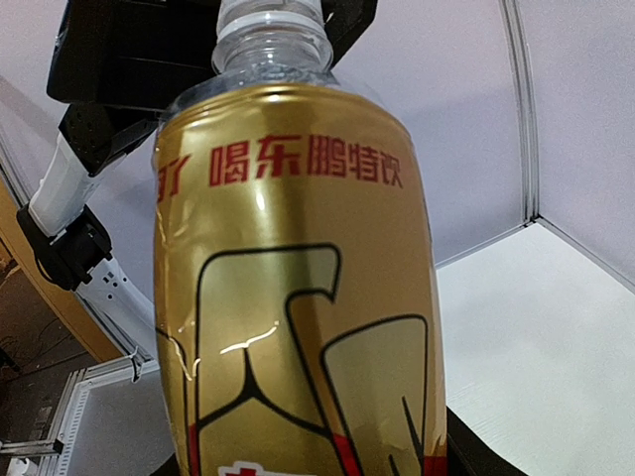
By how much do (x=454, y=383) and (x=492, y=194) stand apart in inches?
19.18

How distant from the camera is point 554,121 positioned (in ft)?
1.74

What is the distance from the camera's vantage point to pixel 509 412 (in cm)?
37.6

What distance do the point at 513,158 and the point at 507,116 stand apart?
0.11 meters

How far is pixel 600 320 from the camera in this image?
0.41m

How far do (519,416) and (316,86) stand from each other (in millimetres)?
498

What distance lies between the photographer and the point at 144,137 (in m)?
0.25

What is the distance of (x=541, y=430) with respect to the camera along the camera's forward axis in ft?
1.08

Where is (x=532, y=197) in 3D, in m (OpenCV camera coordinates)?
(0.534, -0.099, 0.699)

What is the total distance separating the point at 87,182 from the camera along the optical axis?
26.1cm

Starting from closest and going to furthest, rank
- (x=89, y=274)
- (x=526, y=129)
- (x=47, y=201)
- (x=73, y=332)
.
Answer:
(x=47, y=201) → (x=89, y=274) → (x=526, y=129) → (x=73, y=332)

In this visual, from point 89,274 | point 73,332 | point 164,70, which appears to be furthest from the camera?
point 73,332

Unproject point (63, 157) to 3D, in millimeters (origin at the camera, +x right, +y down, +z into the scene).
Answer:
(-214, -71, 238)

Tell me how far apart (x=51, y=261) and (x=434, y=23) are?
727mm

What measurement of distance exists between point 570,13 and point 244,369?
67.2cm

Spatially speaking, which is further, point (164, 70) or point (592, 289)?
point (592, 289)

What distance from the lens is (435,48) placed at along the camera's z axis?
0.55 m

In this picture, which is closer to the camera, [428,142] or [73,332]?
[428,142]

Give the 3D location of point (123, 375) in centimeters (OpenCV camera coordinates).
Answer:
(-46.0, 33.7, 71.1)

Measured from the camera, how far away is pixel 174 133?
2.49 inches

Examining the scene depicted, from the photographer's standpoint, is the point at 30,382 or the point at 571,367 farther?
the point at 30,382

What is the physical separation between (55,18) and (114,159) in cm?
43.9

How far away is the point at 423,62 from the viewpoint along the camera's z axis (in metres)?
0.56
